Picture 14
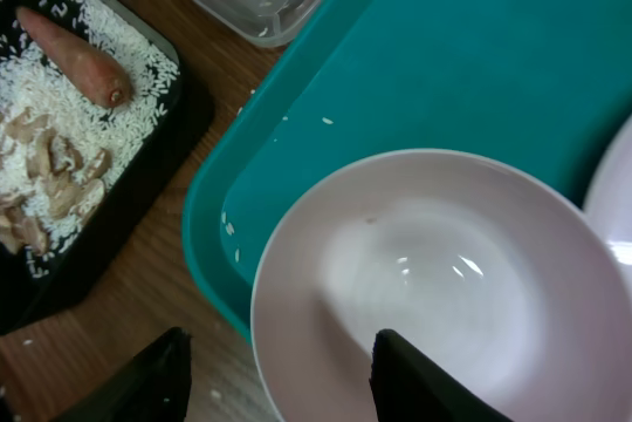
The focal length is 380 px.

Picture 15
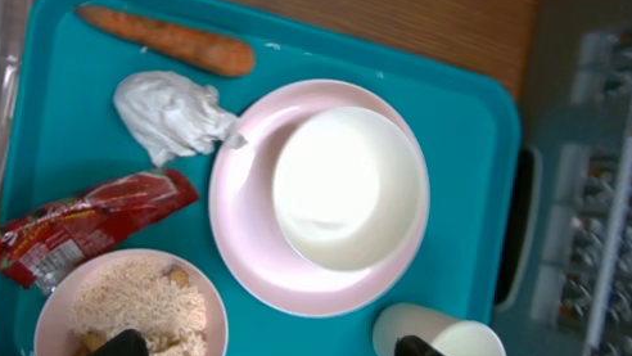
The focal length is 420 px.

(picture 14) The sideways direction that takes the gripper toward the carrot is left.
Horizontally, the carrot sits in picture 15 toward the left.
